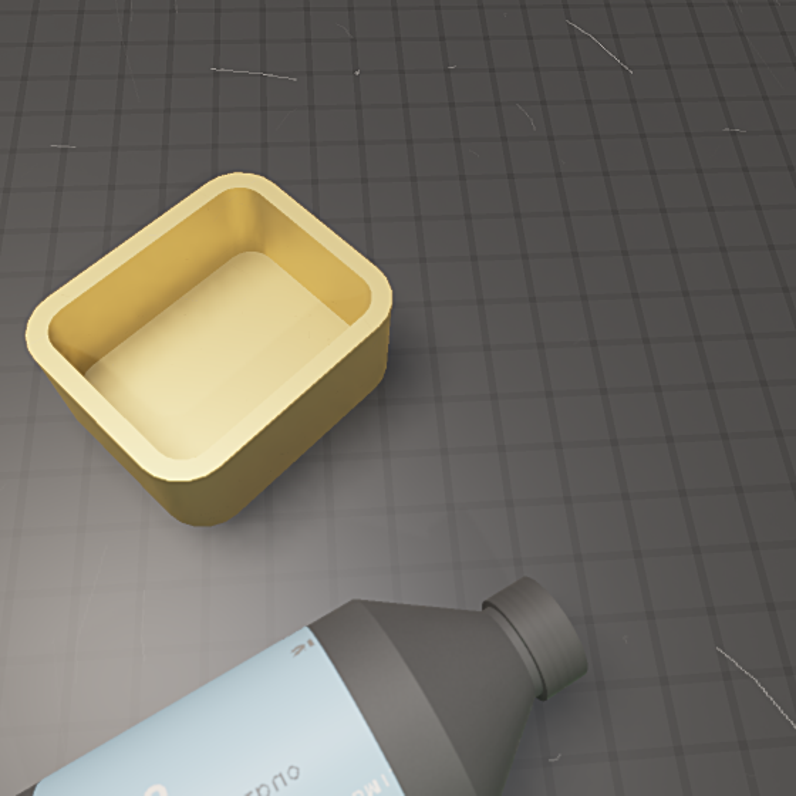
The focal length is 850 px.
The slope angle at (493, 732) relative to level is 48°.
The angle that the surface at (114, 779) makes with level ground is 39°.
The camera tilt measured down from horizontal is 64°.
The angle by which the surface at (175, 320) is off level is 0°.
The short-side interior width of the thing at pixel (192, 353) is 66 millimeters.
